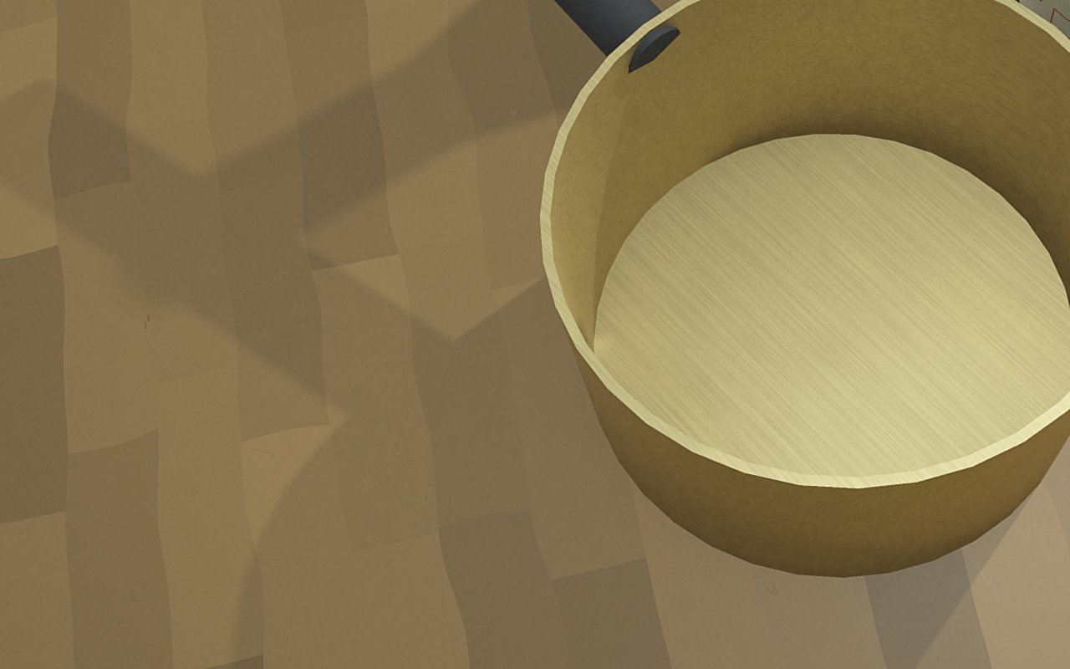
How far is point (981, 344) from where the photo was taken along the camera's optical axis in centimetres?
49.3

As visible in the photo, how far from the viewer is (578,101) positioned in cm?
44.8

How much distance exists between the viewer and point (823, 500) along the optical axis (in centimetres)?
39.8

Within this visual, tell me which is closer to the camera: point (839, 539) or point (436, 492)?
point (839, 539)

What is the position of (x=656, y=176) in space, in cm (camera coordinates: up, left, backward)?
(5.5, -4.2, -52.1)

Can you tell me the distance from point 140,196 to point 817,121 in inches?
10.10

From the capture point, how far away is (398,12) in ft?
1.94

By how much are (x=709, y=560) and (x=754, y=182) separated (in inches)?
5.44

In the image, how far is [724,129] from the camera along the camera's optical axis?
20.55 inches

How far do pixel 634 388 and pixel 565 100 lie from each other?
0.403ft

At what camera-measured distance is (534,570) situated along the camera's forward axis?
48.8 cm

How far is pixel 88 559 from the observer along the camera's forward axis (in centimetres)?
51.3

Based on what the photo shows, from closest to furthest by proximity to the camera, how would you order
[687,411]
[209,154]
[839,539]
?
[839,539], [687,411], [209,154]

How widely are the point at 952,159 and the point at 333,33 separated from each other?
0.799 feet

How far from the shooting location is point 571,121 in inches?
17.52

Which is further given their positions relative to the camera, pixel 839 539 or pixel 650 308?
pixel 650 308

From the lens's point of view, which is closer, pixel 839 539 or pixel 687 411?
pixel 839 539

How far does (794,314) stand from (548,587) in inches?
4.90

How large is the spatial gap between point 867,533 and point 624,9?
0.569 ft

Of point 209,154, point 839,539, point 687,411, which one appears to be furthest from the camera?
point 209,154

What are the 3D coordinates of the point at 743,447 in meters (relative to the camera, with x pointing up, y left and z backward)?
(-0.037, -0.069, -0.490)

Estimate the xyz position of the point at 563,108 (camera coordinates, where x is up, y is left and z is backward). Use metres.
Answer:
(0.085, -0.011, -0.561)

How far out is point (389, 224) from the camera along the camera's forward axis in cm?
55.1
